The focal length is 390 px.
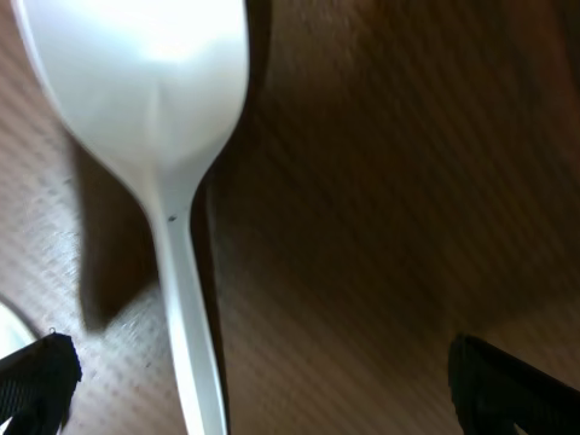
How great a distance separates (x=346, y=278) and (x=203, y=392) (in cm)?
5.3

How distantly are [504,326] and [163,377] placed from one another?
94 millimetres

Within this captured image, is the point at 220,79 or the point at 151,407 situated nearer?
the point at 220,79

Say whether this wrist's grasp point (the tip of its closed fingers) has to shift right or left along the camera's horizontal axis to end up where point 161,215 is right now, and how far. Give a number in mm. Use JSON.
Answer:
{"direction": "left", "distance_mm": 21}

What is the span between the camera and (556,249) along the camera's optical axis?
0.101 meters

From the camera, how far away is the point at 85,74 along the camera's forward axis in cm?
7.3

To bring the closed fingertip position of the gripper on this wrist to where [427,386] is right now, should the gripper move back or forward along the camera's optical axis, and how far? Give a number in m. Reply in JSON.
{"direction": "forward", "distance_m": 0.021}

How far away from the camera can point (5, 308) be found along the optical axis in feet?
0.311

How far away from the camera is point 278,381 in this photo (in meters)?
0.111

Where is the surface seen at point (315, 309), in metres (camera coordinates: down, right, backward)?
(0.024, 0.006, -0.102)

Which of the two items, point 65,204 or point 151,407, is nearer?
point 65,204

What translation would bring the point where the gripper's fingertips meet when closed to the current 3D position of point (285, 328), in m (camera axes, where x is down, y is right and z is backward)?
(-0.005, 0.008, -0.009)

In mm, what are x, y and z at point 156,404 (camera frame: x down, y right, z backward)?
(55, -39, -111)

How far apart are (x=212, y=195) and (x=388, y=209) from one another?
0.041 meters

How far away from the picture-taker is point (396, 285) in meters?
0.101

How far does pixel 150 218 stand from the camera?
0.088m

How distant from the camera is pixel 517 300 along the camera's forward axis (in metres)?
0.106

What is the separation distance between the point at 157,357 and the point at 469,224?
8.7cm

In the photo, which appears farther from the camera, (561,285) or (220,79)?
(561,285)

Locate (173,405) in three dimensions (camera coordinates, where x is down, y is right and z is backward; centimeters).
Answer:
(5.5, -3.4, -11.2)

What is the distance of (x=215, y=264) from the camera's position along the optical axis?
0.311 feet

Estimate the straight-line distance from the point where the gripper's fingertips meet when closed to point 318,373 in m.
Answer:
0.025

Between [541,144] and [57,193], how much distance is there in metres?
0.108

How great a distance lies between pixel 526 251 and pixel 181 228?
0.274 feet

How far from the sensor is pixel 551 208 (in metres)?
0.096
